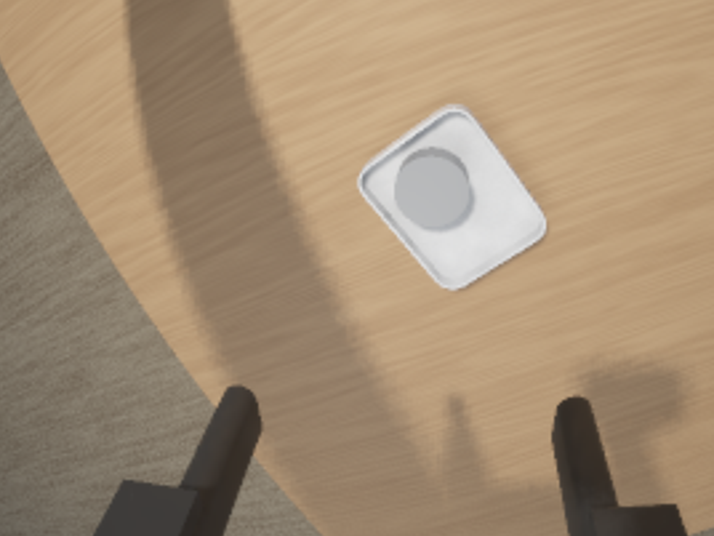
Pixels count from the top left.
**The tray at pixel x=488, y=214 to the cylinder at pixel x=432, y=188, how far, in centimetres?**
6.0 cm

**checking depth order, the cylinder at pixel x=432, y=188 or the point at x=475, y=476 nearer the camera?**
the cylinder at pixel x=432, y=188

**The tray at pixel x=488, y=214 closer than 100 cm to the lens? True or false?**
true

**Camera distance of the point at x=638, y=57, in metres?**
0.381 m

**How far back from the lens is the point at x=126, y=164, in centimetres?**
49.4 cm

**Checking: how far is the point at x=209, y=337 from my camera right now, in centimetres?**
57.3 cm

